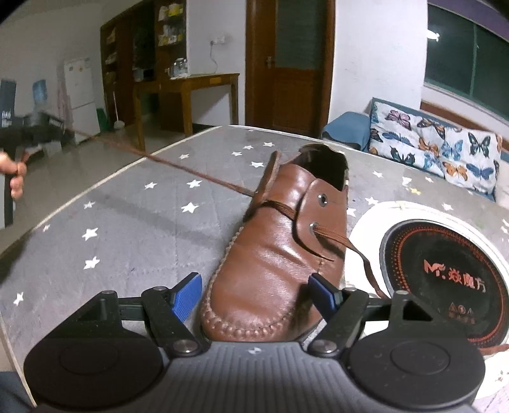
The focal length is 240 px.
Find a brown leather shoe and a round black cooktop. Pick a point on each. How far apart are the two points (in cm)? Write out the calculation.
Brown leather shoe: pixel (280, 254), depth ≈ 17.7 cm
Round black cooktop: pixel (445, 273), depth ≈ 21.9 cm
Difference across the image ≈ 22.6 cm
Depth difference = 21.9 − 17.7 = 4.2 cm
Distance = √(difference across the image² + depth difference²) = √(22.6² + 4.2²) = 23.0 cm
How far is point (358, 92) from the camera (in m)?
1.657
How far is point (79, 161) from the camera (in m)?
2.360
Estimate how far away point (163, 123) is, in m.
3.013
